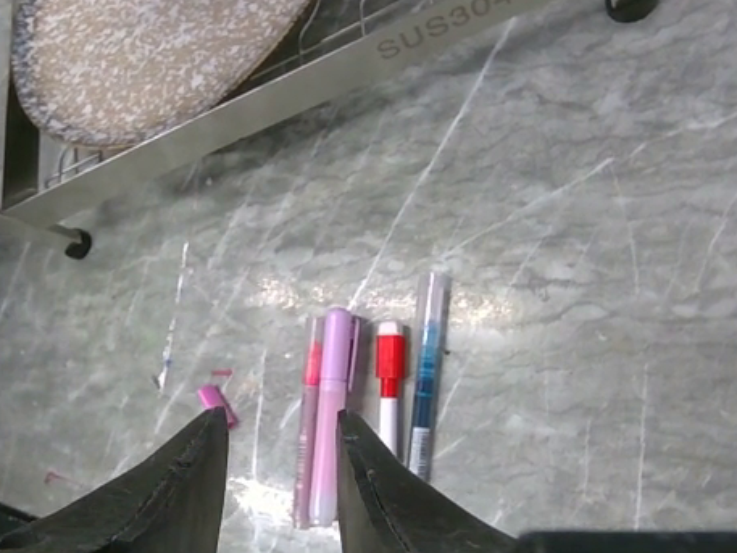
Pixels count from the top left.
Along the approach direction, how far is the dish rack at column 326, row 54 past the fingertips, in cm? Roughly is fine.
23 cm along the approach axis.
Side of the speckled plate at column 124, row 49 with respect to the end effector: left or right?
I'd say left.
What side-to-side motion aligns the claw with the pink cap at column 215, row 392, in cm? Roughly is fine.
Looks like 5 cm to the left.
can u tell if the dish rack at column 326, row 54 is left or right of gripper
From what I can see, right.
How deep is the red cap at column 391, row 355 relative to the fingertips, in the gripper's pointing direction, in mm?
About 132 mm, forward only.
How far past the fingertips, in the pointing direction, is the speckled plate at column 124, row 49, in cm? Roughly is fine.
Roughly 33 cm ahead of the tips.
